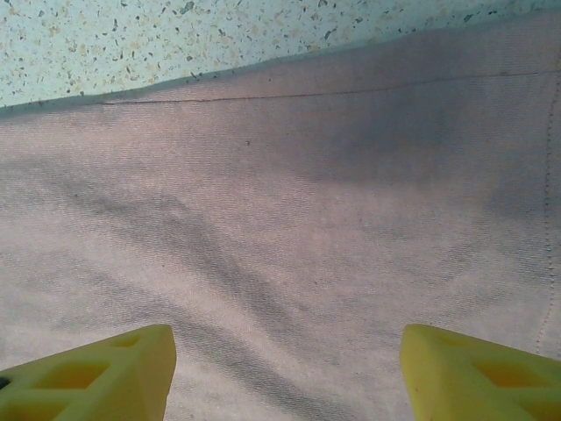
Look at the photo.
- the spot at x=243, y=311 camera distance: 16.3cm
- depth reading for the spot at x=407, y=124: 13.4cm
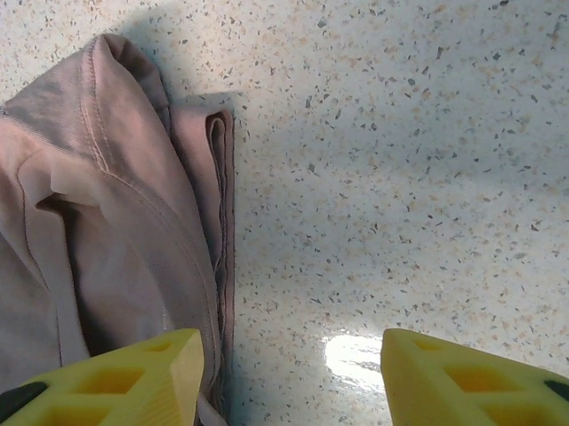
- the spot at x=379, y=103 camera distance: 15.8cm
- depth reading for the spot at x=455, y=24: 14.3cm
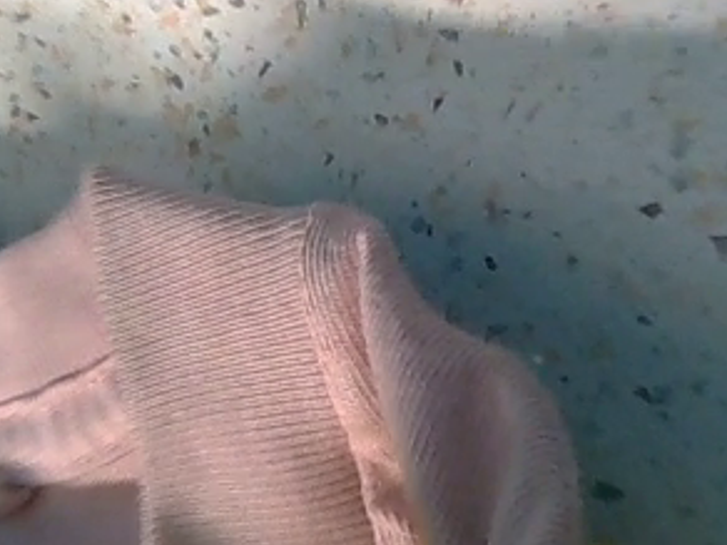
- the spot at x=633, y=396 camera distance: 10.3cm
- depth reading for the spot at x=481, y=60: 10.9cm
